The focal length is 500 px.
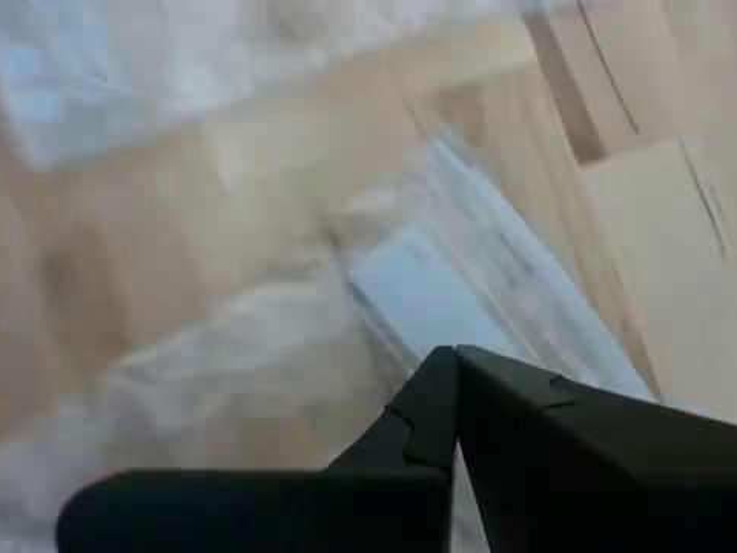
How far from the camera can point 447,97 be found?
0.129 metres

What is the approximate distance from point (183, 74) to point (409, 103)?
5.5 centimetres

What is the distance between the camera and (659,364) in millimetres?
128

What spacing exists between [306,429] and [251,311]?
3.0 cm

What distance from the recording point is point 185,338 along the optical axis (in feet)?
0.382

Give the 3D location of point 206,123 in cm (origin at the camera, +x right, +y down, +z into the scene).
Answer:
(-3.8, -3.7, 12.2)

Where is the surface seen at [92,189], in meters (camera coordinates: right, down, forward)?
(-0.063, -0.020, 0.118)

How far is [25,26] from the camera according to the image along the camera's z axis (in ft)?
0.393

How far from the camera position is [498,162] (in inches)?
5.09

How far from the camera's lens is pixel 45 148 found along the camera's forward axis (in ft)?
0.385

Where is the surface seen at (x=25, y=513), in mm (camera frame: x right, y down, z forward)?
(-72, 50, 109)

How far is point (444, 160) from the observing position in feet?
0.419

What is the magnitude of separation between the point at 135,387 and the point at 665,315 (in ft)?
0.442

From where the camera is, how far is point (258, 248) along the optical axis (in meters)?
0.120

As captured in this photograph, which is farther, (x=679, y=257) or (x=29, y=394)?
(x=679, y=257)

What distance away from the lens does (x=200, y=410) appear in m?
0.115

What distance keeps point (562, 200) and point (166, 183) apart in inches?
3.92

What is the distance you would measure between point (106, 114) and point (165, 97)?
0.014 m

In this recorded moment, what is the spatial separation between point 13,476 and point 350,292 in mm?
81
